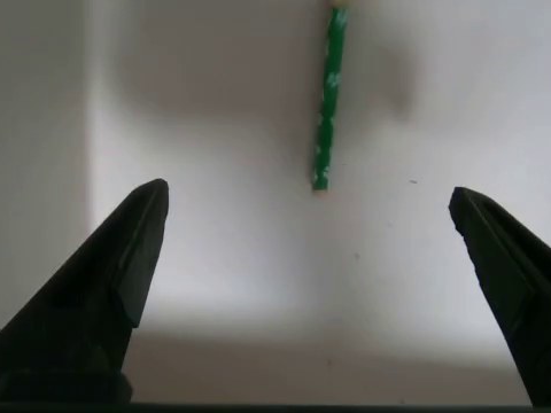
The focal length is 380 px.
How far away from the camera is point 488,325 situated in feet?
0.698

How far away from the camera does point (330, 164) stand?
7.30 inches

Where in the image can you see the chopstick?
(331, 103)

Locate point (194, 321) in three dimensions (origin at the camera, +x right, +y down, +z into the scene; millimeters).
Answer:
(-46, 65, 213)

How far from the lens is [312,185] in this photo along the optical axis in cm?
18.8

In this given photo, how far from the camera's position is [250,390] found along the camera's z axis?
0.762 ft

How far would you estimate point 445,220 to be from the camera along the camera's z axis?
0.192 meters

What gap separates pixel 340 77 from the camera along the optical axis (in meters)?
0.175

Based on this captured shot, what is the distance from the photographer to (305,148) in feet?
0.612

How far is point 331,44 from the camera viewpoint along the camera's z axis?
169mm

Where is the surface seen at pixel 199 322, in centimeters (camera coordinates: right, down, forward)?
(-4.3, 6.6, 21.3)
